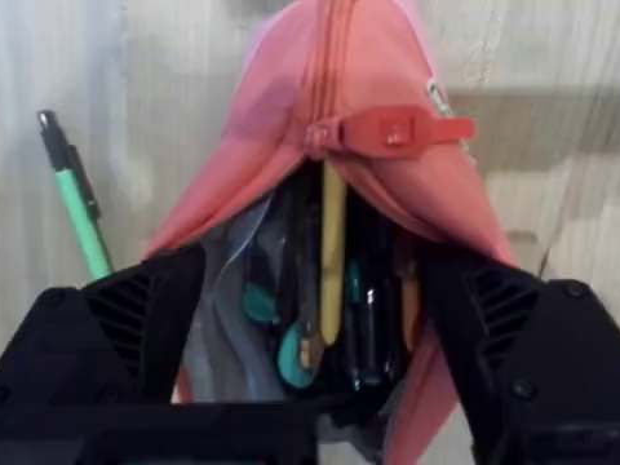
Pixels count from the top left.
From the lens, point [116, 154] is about 10 inches away.
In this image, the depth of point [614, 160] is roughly 9 inches.
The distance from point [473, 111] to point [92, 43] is 8 inches.
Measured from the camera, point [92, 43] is 10 inches away.
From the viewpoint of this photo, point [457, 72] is 9 inches away.
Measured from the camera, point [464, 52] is 8 inches away.
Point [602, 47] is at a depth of 8 inches.
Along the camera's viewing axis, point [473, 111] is 9 inches out.
